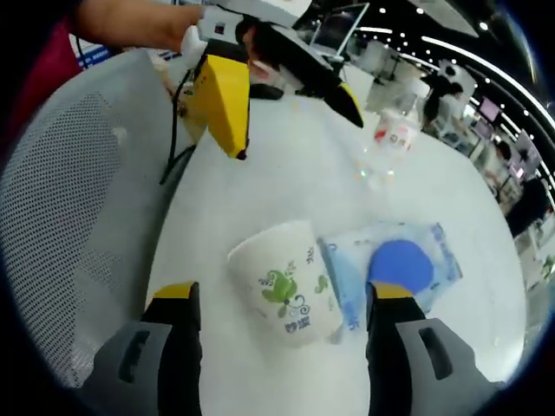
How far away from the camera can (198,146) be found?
263 millimetres

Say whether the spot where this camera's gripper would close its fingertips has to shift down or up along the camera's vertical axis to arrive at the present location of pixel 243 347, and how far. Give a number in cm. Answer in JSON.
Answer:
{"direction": "down", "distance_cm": 6.4}

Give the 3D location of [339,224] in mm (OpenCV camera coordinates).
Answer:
(68, 24, 207)

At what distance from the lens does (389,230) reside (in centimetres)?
20.2

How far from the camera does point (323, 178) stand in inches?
10.02

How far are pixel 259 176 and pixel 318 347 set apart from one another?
20.8cm

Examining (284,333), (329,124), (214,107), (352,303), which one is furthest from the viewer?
(329,124)

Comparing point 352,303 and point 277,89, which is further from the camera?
point 277,89

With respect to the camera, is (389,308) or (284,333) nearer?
(389,308)

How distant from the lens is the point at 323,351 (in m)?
0.120

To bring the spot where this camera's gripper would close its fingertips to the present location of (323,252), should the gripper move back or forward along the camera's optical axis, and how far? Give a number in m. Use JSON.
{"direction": "forward", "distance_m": 0.050}

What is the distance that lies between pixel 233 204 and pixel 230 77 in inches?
6.04

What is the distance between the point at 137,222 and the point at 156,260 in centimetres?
5.3

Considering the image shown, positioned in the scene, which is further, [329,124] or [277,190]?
[329,124]

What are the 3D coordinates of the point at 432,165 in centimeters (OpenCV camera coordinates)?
(41.5, -10.8, 37.3)

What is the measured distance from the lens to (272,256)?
0.356 feet

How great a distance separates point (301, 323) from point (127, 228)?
190 mm

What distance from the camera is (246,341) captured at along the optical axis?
120 millimetres

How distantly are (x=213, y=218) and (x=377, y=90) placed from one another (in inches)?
217.94

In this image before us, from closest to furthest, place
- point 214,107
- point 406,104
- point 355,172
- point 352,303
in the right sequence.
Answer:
point 214,107
point 352,303
point 406,104
point 355,172

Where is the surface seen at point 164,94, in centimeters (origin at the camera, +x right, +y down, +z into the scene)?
(-16.7, -15.6, 18.8)

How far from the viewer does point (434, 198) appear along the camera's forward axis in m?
0.281

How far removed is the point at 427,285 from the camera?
0.516 feet

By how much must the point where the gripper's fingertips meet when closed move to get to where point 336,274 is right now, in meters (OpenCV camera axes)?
(0.041, 0.011, 0.032)

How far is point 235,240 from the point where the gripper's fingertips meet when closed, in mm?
78

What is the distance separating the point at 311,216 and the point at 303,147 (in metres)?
0.137

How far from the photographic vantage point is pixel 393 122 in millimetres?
191
